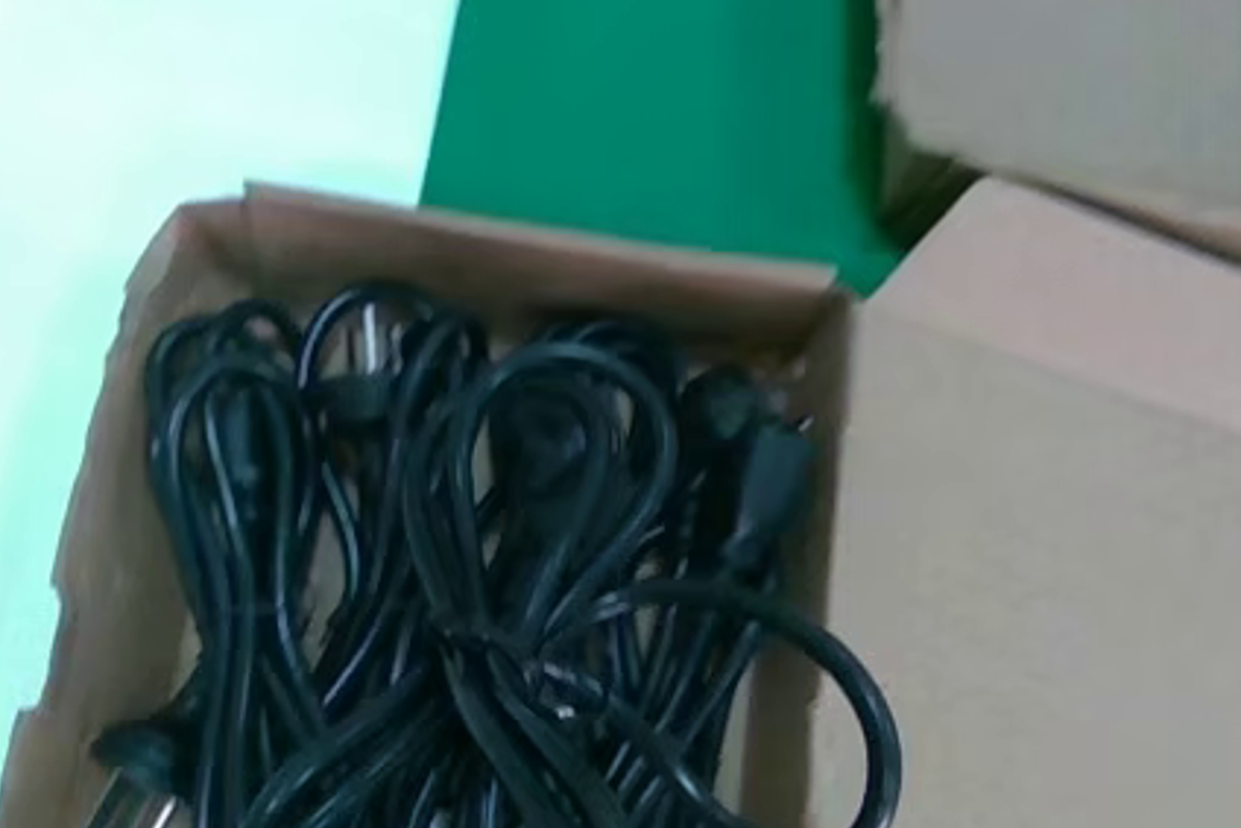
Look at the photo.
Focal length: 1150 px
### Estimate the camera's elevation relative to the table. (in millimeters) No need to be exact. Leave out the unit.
360

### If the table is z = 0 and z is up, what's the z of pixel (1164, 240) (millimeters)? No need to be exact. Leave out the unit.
49

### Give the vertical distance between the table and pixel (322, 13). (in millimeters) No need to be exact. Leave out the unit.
0

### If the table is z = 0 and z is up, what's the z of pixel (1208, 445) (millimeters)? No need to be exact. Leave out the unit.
21

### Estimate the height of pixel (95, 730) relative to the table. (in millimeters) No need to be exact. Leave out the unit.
26

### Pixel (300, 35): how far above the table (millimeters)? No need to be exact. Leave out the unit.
0

